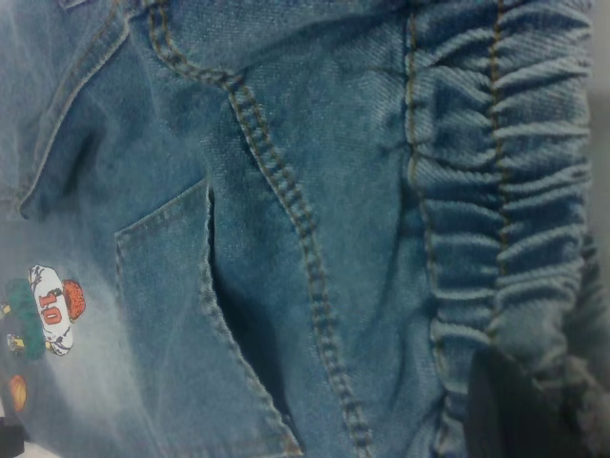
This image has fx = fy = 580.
Depth-wise, the spot at 42,320 or the spot at 101,361: which comes first?
The spot at 101,361.
What's the depth to the spot at 433,127? Round it.
13 cm.
The spot at 173,292 is how far from the camera? Round it.
25 cm.
What is the depth value of the spot at 430,18? Round it.
13 cm.
what is distance between the spot at 42,320 and the spot at 433,127
Round it.
34 cm.
